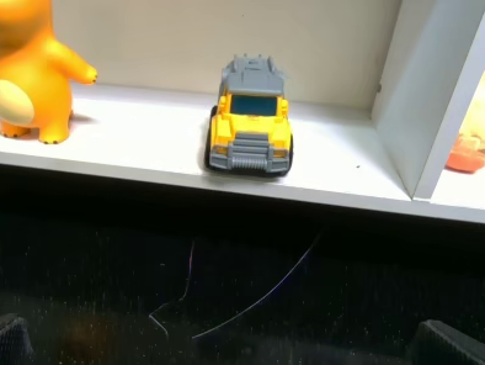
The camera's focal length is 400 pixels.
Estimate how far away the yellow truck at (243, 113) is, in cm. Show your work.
True size ≈ 5.3 cm
Edges: (212, 111), (287, 118)
Apparent size = √((287 - 212)² + (118 - 111)²) = 75 px
Depth = focal length × true size / apparent size = 400 × 5.3 / 75 = 28.3 cm
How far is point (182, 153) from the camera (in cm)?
32.6
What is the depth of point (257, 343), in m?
0.29
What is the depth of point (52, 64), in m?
0.31
